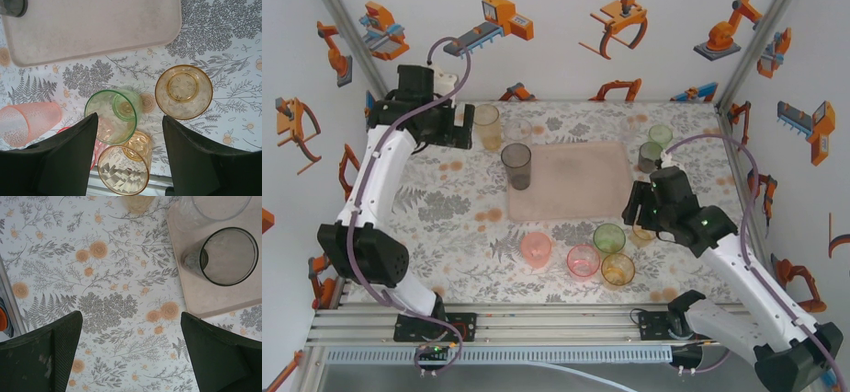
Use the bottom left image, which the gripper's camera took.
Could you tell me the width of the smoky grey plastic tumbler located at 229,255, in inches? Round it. It's about 3 in across.
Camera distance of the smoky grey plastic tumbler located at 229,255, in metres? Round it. Approximately 0.28 m.
